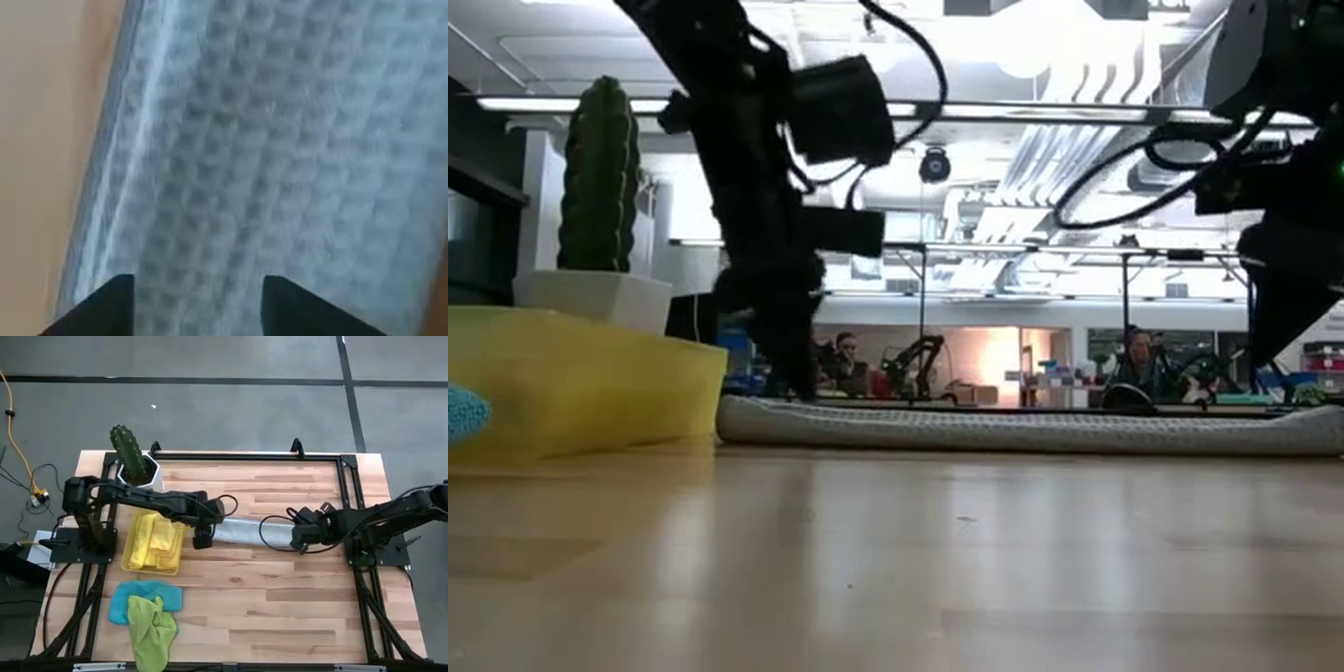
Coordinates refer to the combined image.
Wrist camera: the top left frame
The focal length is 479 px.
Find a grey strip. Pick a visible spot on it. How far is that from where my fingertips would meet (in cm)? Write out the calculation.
Where the fingertips would meet: at (207, 299), depth ≈ 11.0 cm
Grey strip: at (198, 330), depth ≈ 13.0 cm
Forward = object depth − fingertip depth = 13.0 − 11.0 = 2.0 cm
Right of the fingertips ≈ 0.0 cm
Down from the fingertips ≈ 1.2 cm
Total distance = √(forward² + right² + down²) = √(2.0² + 0.0² + 1.2²) = 2.3 cm
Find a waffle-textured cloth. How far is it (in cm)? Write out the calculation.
Pixel: (276, 155)
Edges: (92, 157), (444, 241)
Apparent span = √((444 − 92)² + (241 − 157)²) = 362 px
Real span ≈ 9.6 cm
Depth = focal length × real span ÷ apparent span = 479 × 9.6 ÷ 362 = 12.7 cm
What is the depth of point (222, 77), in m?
0.126
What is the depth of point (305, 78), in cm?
12.4
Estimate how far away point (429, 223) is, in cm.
12.0
